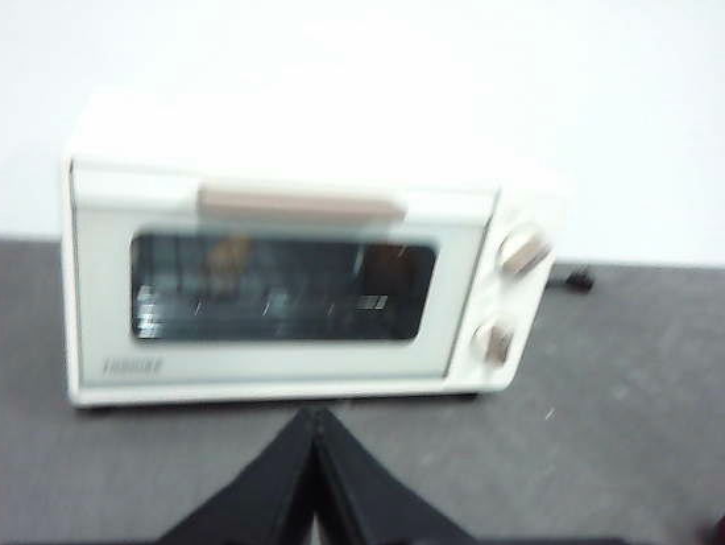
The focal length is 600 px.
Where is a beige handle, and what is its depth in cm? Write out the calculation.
Pixel: (219, 199)
Edges: (198, 198), (403, 211)
Span in the image = sqrt((403 - 198)^2 + (211 - 198)^2) = 205 px
Physical span: about 13.5 cm
Depth = focal length * physical span / span in the image = 600 * 13.5 / 205 = 39.5 cm
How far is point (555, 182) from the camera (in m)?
0.450
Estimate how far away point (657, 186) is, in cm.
92.4
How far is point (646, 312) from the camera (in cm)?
80.1
